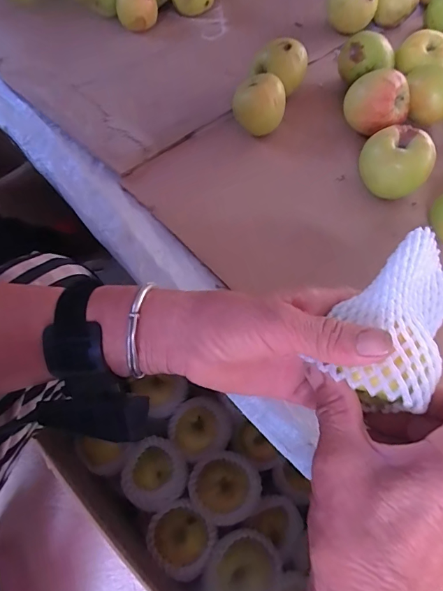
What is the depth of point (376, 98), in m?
0.421
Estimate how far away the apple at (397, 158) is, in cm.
40.9
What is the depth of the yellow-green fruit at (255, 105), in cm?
46.2
